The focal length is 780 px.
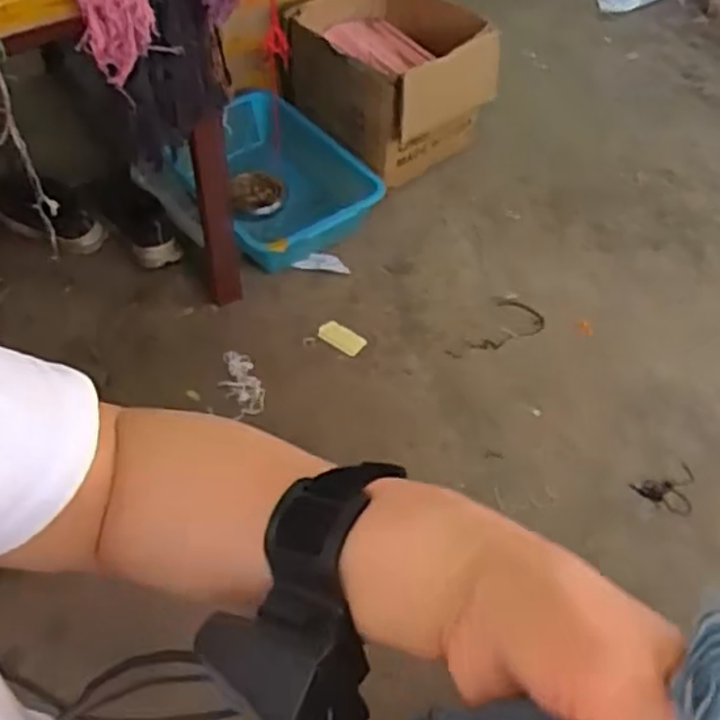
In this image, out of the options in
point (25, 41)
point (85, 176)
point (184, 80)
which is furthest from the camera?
point (85, 176)

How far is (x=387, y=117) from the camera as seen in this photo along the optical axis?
4.936 feet

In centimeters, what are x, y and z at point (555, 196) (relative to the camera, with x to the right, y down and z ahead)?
(39.8, -33.6, 158.8)

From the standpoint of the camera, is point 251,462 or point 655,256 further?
point 655,256

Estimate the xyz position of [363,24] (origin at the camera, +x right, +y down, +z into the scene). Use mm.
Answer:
(8, -724, 1646)

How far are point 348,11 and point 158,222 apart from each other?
619 millimetres

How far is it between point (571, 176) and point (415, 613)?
68.62 inches

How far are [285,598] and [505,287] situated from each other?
4.683 feet

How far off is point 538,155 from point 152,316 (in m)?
1.032

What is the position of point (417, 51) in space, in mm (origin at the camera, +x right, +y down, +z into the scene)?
(118, -637, 1585)

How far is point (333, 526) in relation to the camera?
28.3cm

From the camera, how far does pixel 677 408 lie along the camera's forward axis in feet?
4.877

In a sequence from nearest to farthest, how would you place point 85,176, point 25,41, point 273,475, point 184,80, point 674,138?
point 273,475, point 25,41, point 184,80, point 85,176, point 674,138

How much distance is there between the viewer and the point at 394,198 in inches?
66.84

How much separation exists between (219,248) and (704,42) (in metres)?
1.447

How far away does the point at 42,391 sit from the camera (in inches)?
11.90

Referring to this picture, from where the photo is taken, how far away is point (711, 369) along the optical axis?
1.486 meters

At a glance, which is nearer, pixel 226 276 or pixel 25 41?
pixel 25 41

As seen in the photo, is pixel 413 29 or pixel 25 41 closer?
pixel 25 41

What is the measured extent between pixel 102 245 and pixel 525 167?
102.8 cm

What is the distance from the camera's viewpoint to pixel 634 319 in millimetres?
1503

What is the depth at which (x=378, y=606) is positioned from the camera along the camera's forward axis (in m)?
0.269

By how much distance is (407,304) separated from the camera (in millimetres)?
1444
